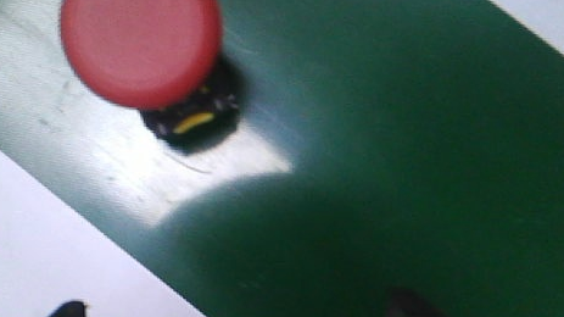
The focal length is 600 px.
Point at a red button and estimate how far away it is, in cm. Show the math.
Location: (140, 14)
Edge pixels: (61, 26), (221, 26)
Apparent span = 221 - 61 = 160 px
Actual span ~ 3.2 cm
Depth = focal length * actual span / apparent span = 600 * 3.2 / 160 = 12.0 cm
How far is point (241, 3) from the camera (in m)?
0.212
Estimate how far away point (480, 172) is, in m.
0.208
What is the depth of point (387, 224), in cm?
20.8
